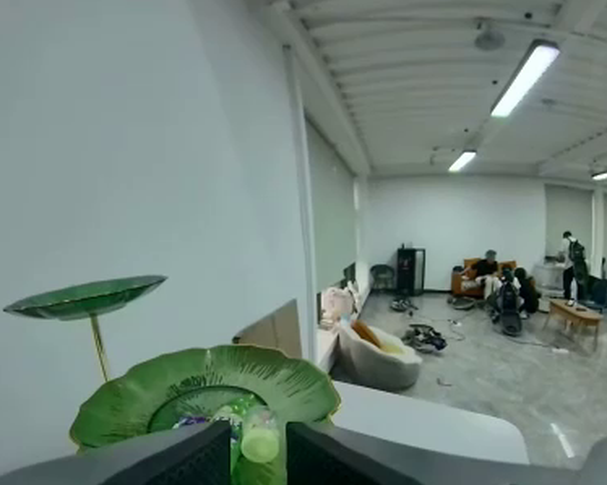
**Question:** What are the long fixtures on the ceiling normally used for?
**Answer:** Lighting the room

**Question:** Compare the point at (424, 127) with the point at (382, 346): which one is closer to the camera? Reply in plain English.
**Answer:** The point at (382, 346) is closest.

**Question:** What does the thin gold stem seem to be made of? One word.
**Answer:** Metal

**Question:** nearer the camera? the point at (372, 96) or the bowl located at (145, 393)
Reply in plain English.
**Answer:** It's the bowl located at (145, 393).

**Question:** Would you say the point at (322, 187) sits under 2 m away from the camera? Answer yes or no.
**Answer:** No

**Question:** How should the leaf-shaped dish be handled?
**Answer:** Gently, keeping it level

